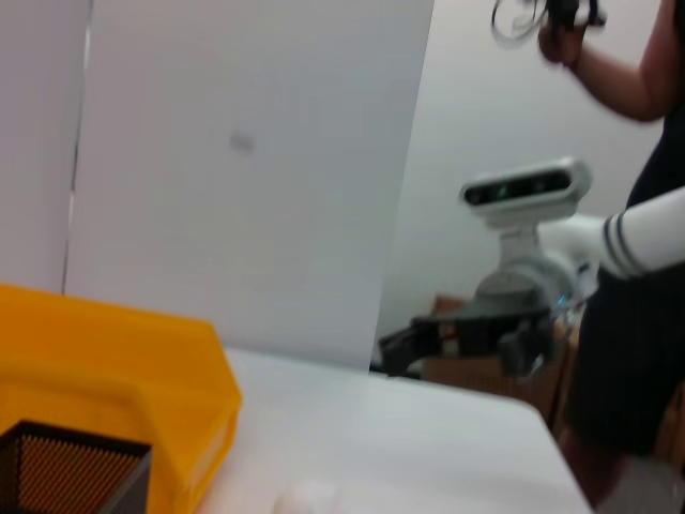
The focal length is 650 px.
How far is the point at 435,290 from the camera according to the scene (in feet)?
9.200

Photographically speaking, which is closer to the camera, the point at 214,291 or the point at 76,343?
the point at 76,343

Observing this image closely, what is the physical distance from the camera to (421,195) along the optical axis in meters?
2.726

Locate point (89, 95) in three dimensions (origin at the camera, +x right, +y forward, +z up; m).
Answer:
(-0.297, 0.794, 0.198)

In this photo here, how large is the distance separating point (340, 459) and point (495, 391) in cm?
204.8

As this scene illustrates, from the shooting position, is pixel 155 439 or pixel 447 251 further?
pixel 447 251

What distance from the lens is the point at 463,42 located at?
8.491 ft

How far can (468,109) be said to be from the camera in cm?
264.5

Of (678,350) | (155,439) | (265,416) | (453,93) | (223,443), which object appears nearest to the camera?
(155,439)

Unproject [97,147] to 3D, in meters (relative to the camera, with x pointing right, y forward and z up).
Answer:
(-0.291, 0.805, 0.138)

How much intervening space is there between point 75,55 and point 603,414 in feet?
3.624

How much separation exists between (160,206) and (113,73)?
0.543ft

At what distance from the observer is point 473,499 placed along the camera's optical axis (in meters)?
0.544

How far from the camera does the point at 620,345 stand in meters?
1.242

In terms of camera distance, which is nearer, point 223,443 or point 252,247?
point 223,443

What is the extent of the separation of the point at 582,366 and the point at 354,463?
34.90 inches

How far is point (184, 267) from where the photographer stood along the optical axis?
32.62 inches

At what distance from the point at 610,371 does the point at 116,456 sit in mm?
1127

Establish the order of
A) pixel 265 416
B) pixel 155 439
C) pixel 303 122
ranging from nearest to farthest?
pixel 155 439
pixel 265 416
pixel 303 122

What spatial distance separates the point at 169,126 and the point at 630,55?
232.1 centimetres

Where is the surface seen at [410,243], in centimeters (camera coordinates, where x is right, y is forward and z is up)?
(31.9, 277.0, 7.0)

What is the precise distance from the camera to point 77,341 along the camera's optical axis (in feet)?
1.700

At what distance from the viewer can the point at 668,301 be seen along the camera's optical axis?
3.861ft
